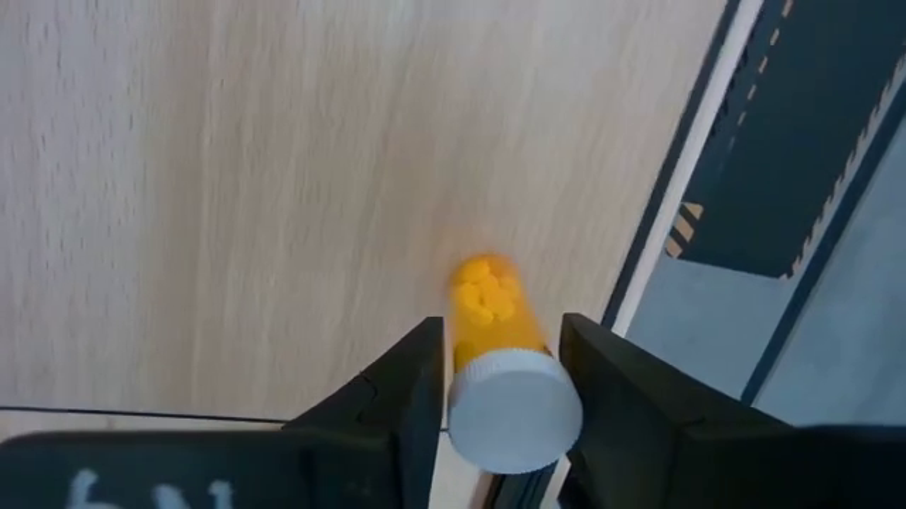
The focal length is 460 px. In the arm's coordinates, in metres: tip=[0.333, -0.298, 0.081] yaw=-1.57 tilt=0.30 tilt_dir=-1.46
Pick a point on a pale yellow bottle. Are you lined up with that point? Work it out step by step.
Pale yellow bottle: at (514, 412)
Going straight down, the gripper lands at: (501, 333)
Offset right in the picture ≈ -0.009 m (as if seen from straight overhead; perspective puts the point's pixel right of the landing spot)
Offset up in the picture ≈ 0.000 m
Picture right, in the arm's axes = (cos(yaw), sin(yaw)) = (cos(-1.57), sin(-1.57)) = (0.001, -1.000)
Picture up, in the arm's axes = (-sin(yaw), cos(yaw)) = (1.000, 0.001)
Move = offset right × picture right + offset up × picture up = -0.009 × (0.001, -1.000) + 0.000 × (1.000, 0.001) = (0.000, 0.009) m
New position = tip + move = (0.333, -0.298) + (0.000, 0.009) = (0.333, -0.289) m
Distance to move = √(0.000² + 0.009²) = 0.009 m
Lined up (within 0.02 m)? 0.009 < 0.02, so yes
